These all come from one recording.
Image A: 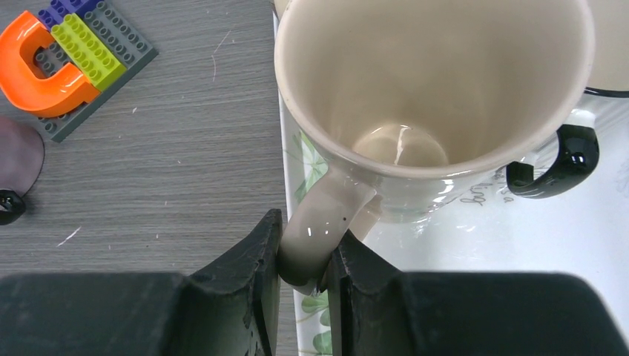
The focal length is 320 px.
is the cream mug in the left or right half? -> right
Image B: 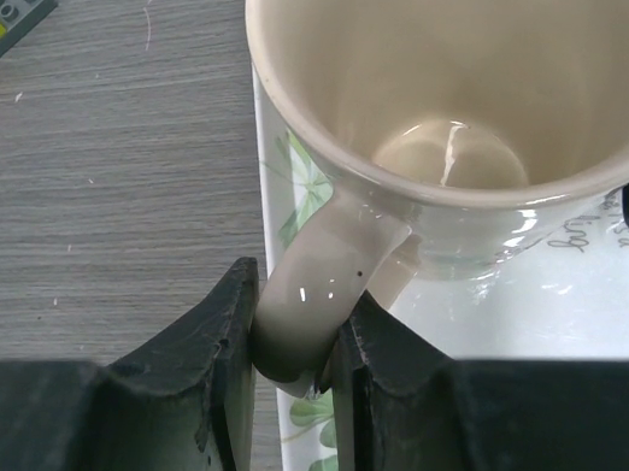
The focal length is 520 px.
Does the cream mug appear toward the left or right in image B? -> right
